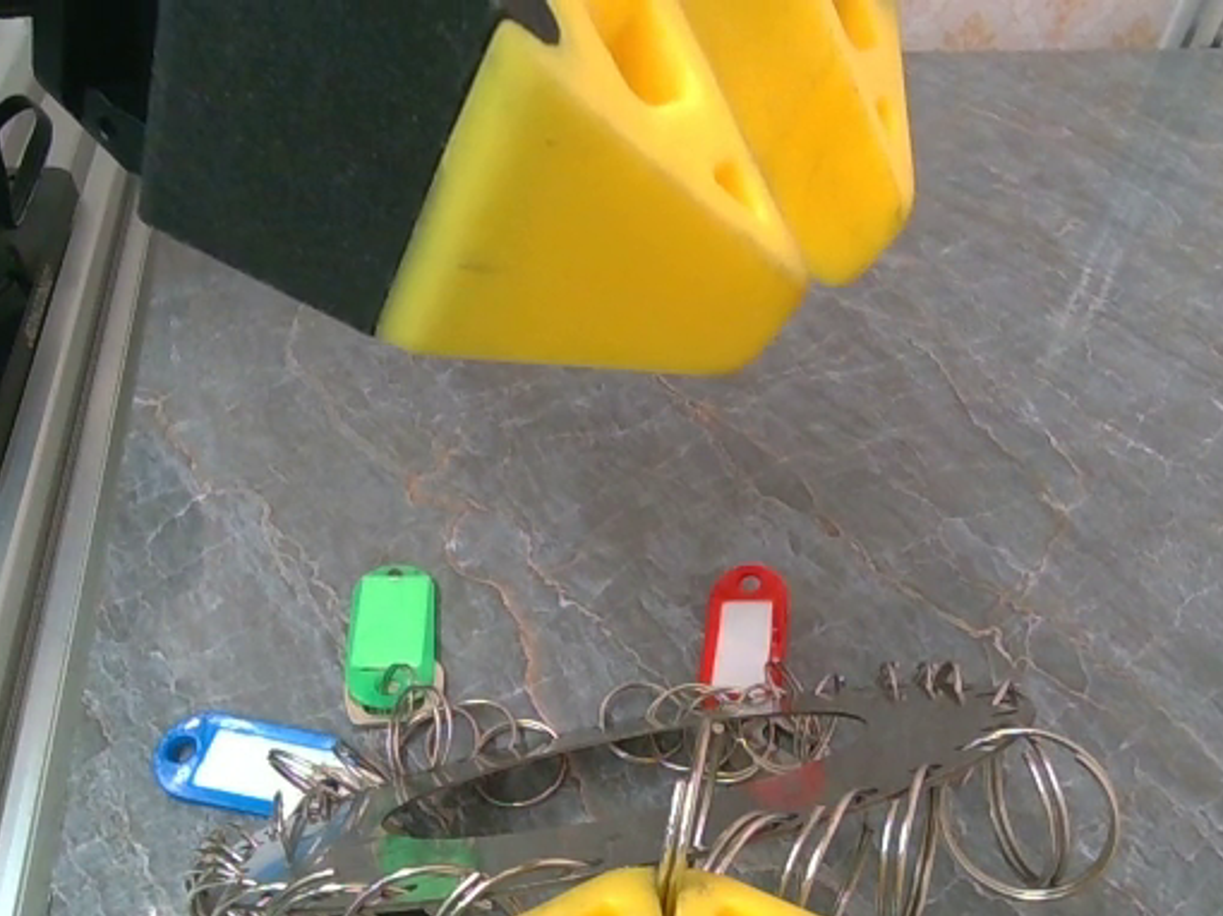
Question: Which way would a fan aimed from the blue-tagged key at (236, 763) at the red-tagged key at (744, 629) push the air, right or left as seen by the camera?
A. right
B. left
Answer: A

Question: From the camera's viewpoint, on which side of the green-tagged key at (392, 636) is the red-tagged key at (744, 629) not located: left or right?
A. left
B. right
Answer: A

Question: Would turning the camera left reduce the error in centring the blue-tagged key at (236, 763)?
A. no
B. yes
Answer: B

